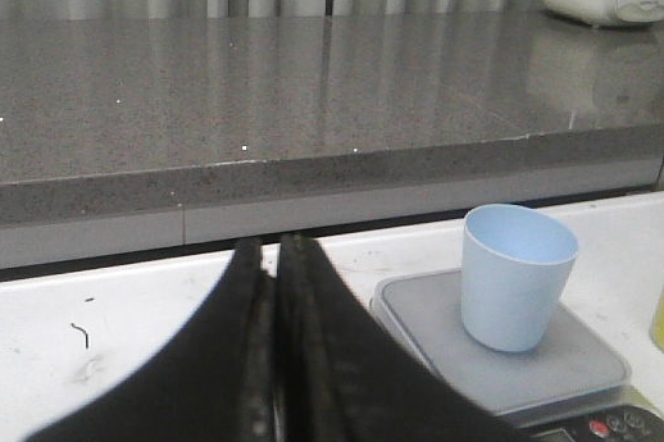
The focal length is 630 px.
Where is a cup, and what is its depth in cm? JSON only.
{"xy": [515, 274], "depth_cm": 41.1}
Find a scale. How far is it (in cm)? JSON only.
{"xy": [564, 392], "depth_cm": 42.0}
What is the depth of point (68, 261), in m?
0.583
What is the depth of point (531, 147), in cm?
68.5
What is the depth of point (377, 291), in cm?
51.0
